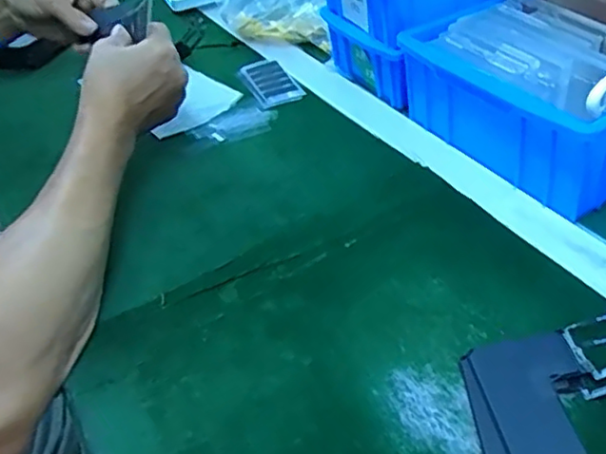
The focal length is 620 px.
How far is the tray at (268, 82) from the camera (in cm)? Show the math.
Edge pixels: (239, 70), (306, 95)
Real span: about 7.3 cm
Span in pixels = sqrt((306 - 239)^2 + (95 - 70)^2) = 72 px
Distance from the camera = focal length * real span / span in pixels = 620 * 7.3 / 72 = 62.9 cm
